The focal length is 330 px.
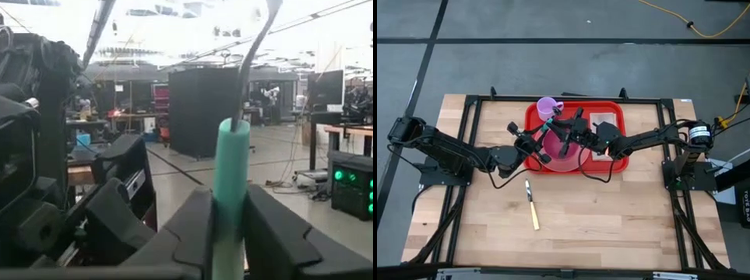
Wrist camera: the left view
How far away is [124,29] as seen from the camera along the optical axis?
5.322m

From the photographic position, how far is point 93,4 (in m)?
4.775

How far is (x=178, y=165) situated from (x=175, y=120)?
2.650ft

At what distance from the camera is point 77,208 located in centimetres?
17.1

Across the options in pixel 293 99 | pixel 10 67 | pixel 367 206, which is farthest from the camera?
pixel 293 99

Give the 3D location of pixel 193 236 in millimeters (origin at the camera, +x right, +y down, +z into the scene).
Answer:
(2, 20, 69)

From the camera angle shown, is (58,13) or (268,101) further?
(268,101)

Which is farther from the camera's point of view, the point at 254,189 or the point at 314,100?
the point at 314,100

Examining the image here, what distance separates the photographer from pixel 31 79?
13.31 inches

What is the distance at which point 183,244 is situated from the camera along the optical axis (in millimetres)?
65

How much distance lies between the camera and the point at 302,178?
4356 millimetres

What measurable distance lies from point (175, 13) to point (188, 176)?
2.692 m

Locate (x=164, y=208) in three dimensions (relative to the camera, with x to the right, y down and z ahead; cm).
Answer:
(-22.1, 70.9, 339.9)

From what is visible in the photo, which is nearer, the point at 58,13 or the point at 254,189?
the point at 254,189

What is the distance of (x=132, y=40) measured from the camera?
17.617 feet

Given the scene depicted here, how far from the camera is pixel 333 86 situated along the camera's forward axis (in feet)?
12.972

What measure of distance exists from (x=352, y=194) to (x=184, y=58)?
3.424m

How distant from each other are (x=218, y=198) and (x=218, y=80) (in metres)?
5.294

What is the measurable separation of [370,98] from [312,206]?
1.442 m

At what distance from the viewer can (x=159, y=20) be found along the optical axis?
5356 millimetres

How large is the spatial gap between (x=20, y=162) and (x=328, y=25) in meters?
5.656

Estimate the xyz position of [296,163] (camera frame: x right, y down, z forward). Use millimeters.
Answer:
(1688, 353, 4940)

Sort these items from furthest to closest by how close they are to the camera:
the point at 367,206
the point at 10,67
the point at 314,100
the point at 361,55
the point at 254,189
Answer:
the point at 361,55 → the point at 314,100 → the point at 367,206 → the point at 10,67 → the point at 254,189
